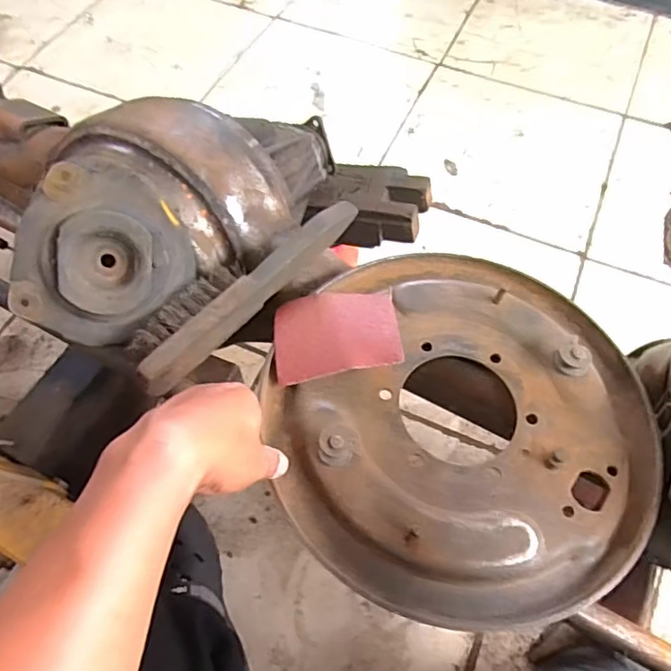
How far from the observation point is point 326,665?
66.1 cm

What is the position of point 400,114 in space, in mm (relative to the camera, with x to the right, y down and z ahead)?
(131, -445, 1139)

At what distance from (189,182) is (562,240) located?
0.721 metres

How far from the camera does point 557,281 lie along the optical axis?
93.8cm

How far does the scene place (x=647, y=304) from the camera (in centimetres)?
90.4

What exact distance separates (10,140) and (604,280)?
863 mm

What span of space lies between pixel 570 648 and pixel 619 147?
888mm

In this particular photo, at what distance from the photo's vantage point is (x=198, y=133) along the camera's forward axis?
1.634 ft

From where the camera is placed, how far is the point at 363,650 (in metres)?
0.669

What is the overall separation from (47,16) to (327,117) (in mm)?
700

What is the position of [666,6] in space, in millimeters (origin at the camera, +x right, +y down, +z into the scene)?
(763, -757, 1302)

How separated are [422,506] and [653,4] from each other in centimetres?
144.0

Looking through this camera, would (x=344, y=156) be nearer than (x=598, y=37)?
Yes

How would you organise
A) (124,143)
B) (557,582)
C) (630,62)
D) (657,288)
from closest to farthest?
(557,582)
(124,143)
(657,288)
(630,62)

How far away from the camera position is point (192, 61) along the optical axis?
1.176 meters

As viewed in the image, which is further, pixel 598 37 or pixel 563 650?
pixel 598 37

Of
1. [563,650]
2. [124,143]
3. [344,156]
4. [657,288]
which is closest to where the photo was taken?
[124,143]

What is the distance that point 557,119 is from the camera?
113.1cm

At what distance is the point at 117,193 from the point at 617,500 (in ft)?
1.447

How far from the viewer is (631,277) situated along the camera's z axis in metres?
0.941

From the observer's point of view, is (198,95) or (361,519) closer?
(361,519)

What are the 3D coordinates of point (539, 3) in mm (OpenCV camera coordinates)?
(474, -772, 1313)

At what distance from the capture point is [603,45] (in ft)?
4.050
